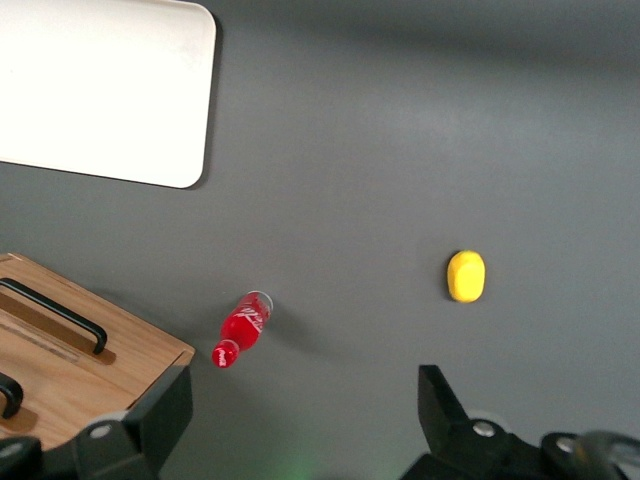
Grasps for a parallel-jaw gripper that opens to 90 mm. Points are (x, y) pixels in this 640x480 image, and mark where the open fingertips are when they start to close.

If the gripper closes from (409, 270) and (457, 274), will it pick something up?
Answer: No

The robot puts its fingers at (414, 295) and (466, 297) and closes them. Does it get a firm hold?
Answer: No

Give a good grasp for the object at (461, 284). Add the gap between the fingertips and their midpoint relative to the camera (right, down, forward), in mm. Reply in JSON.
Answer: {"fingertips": [[438, 282], [487, 267]], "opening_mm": 78, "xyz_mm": [216, 54, 601]}

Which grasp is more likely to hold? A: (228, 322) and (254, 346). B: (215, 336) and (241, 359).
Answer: B

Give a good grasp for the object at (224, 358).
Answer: [[212, 336], [247, 356]]

